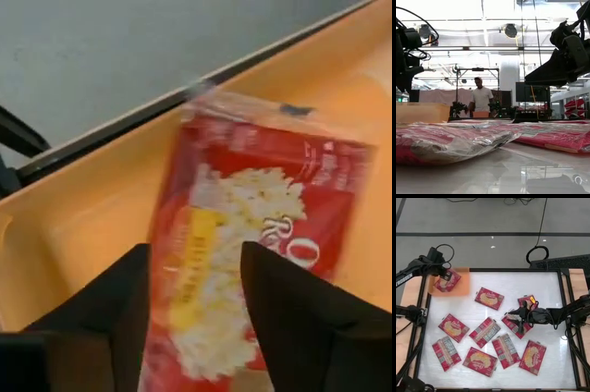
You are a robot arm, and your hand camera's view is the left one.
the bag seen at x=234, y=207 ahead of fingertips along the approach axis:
2.2 inches
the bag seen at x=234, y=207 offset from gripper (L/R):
0.8 inches to the right
